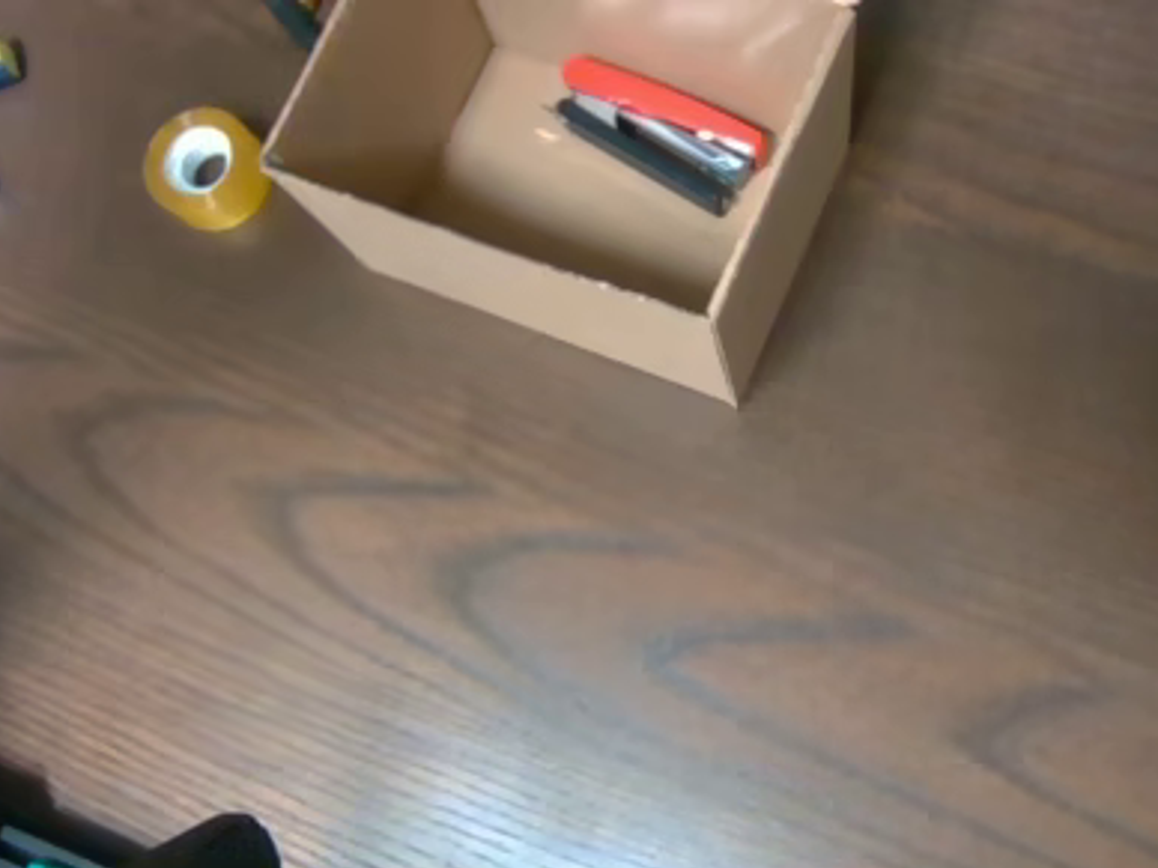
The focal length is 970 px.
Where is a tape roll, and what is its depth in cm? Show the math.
Pixel: (210, 183)
Edges: (162, 126), (249, 213)
Size in the image = sqrt((249 - 162)^2 + (213 - 126)^2) = 123 px
Physical size: about 5.9 cm
Distance from the camera = focal length * physical size / size in the image = 970 * 5.9 / 123 = 46.5 cm
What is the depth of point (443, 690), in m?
0.427
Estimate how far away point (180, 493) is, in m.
0.454
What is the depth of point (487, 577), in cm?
43.3
